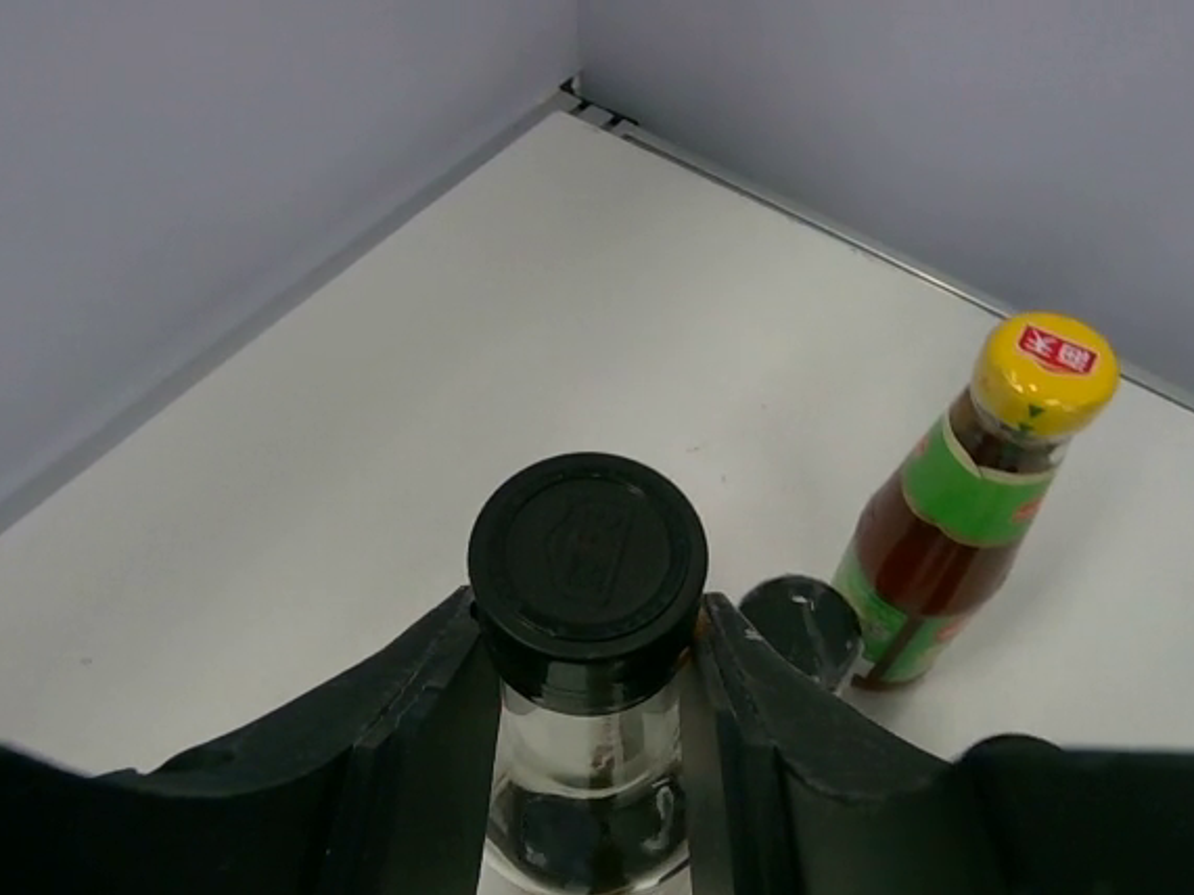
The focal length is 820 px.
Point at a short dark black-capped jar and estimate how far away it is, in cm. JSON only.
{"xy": [588, 548], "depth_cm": 10.5}
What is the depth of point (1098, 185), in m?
0.423
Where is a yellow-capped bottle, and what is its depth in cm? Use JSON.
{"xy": [942, 532], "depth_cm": 24.6}
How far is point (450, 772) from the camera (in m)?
0.103
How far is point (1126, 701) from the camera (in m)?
0.347
